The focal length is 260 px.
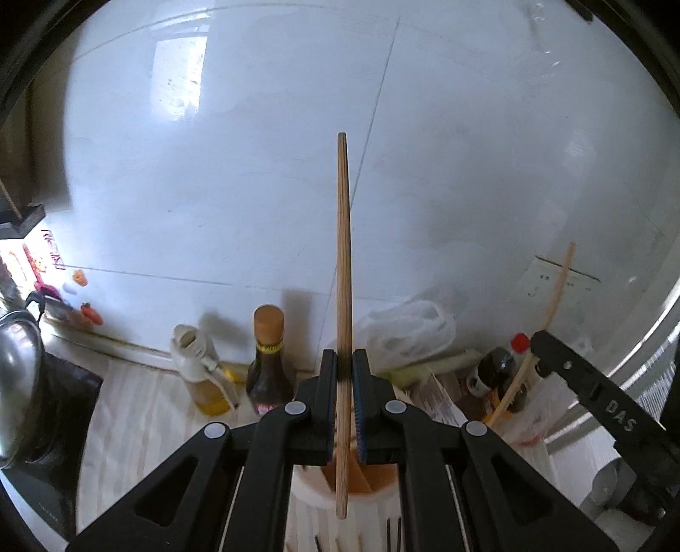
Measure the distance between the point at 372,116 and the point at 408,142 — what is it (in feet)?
0.123

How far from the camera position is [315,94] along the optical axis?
15.4cm

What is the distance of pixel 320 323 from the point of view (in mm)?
324

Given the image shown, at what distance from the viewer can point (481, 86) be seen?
145 millimetres

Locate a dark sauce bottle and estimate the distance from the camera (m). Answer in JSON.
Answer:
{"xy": [268, 361], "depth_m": 0.275}

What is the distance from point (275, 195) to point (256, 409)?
11.58 inches

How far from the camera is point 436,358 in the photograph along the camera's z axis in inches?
15.72

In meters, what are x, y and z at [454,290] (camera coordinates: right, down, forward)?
(0.139, 0.008, 0.301)

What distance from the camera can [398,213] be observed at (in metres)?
0.230

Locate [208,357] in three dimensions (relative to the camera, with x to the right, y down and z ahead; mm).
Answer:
(-160, 88, 265)

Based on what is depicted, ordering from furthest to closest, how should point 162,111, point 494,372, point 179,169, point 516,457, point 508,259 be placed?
point 494,372
point 508,259
point 179,169
point 162,111
point 516,457

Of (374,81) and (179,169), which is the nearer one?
(374,81)

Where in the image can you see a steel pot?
[17, 374]

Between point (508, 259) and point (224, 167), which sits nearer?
point (224, 167)

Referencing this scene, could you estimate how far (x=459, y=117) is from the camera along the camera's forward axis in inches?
6.58

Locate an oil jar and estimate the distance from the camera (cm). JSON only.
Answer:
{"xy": [200, 374], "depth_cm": 26.6}

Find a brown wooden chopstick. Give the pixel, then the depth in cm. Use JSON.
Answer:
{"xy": [343, 238], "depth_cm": 11.6}

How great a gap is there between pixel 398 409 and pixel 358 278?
0.688ft

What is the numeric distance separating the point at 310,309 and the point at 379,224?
0.439 feet

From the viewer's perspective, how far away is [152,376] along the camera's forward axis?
34.5 centimetres

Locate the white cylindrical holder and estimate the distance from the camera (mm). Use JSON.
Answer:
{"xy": [312, 484], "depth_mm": 165}

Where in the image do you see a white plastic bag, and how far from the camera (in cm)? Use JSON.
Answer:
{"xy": [408, 331], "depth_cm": 29.7}

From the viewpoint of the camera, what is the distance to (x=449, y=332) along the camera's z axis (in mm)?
264
